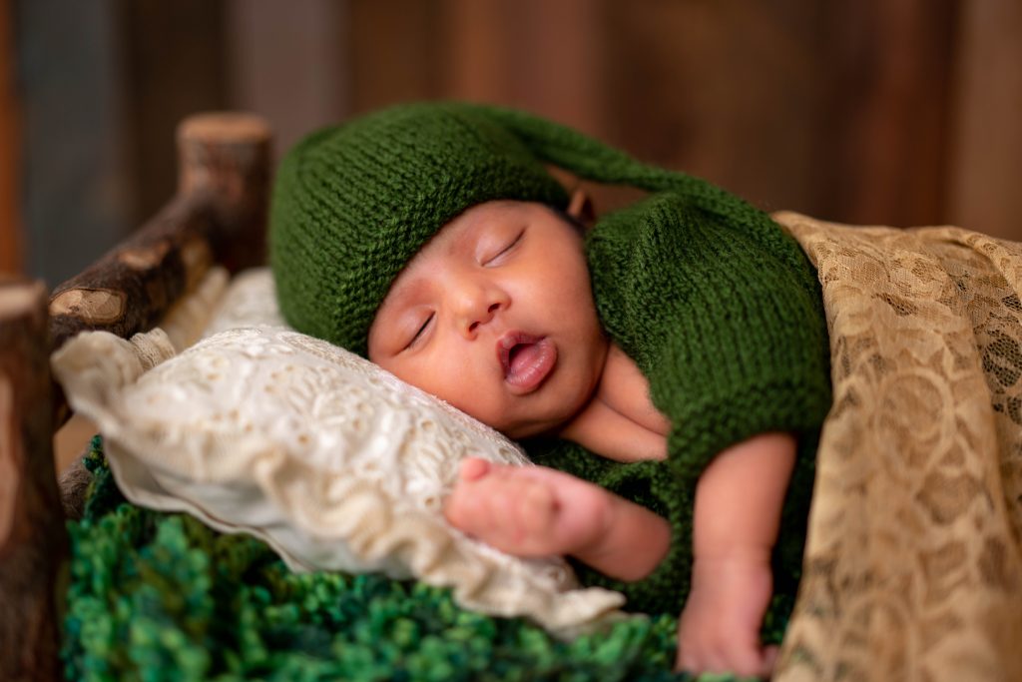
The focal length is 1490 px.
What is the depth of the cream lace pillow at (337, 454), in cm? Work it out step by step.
Endpoints: (135, 335), (570, 637)
Physical size ≈ 17.1 cm
Size in the image = √((570 − 135)² + (637 − 335)²) = 530 px
Distance from the camera = focal length × physical size / size in the image = 1490 × 17.1 / 530 = 48.1 cm
